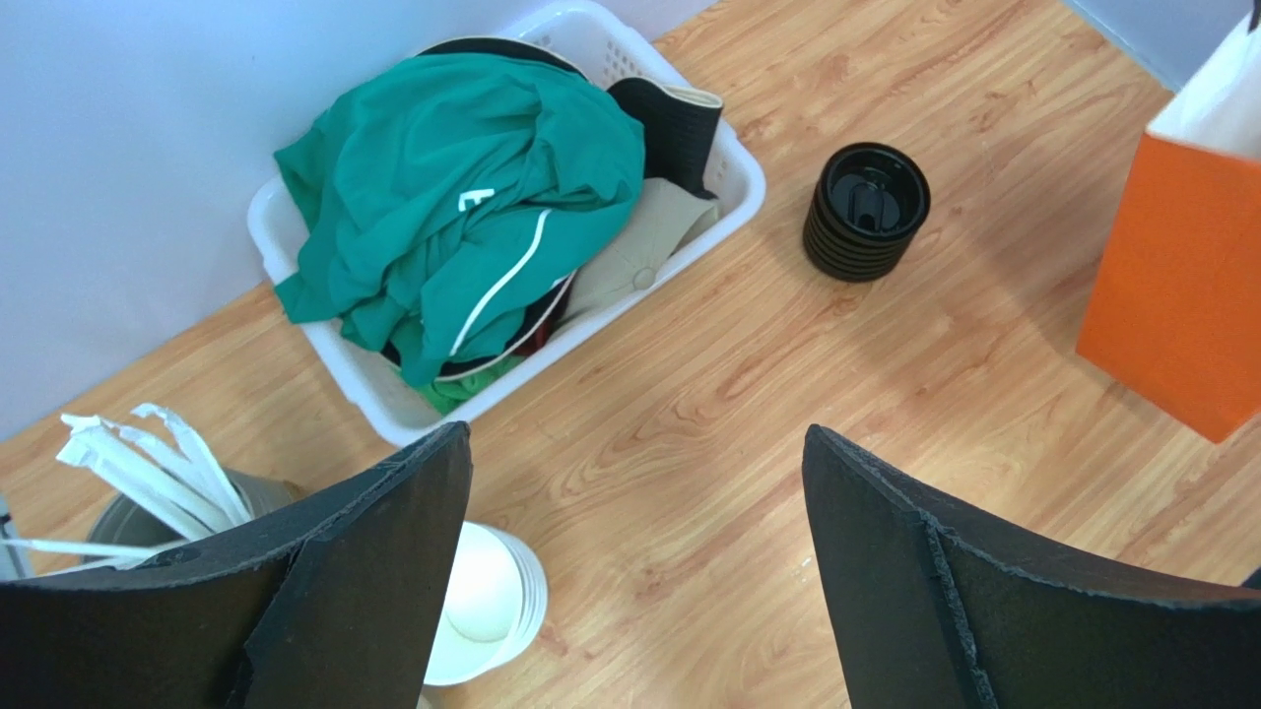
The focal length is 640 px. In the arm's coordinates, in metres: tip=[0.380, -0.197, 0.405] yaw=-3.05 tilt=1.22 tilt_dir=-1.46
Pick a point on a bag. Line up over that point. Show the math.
Bag: pixel (1177, 294)
Where the gripper would land: (664, 549)
Offset right in the image ≈ 0.327 m
Offset up in the image ≈ 0.145 m
Image right, in the arm's axes = (cos(yaw), sin(yaw)) = (cos(-3.05), sin(-3.05)) = (-0.996, -0.091)
Image up, in the arm's axes = (-sin(yaw), cos(yaw)) = (0.091, -0.996)
Move = offset right · image right + offset up · image up = 0.327 · (-0.996, -0.091) + 0.145 · (0.091, -0.996) = (-0.312, -0.174) m
Goal = tip + move = (0.380, -0.197) + (-0.312, -0.174) = (0.068, -0.371) m
Length of the move = √((-0.312)² + (-0.174)²) = 0.357 m
Lined up before the move (within 0.02 m)? 0.357 ≥ 0.02, so no
